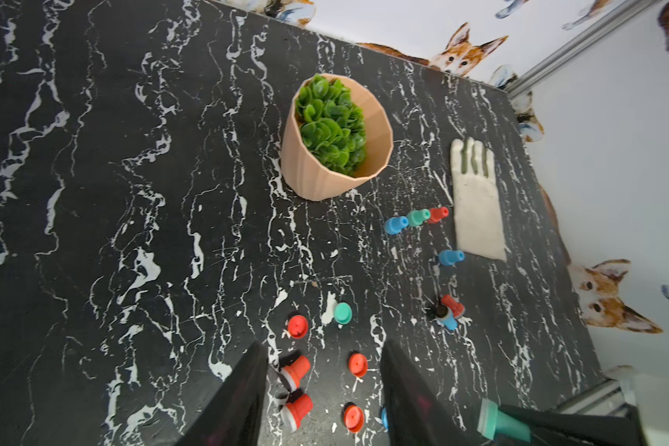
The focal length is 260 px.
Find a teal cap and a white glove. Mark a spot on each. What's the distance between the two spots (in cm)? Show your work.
Teal cap: at (343, 313), depth ≈ 36.4 cm
White glove: at (477, 216), depth ≈ 53.0 cm
Gap in the image plane ≈ 31.0 cm
Depth gap = 53.0 − 36.4 = 16.6 cm
Total distance = √(gap in the image plane² + depth gap²) = √(31.0² + 16.6²) = 35.2 cm
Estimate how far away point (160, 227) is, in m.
0.308
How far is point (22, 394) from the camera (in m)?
0.230
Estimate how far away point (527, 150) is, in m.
0.699
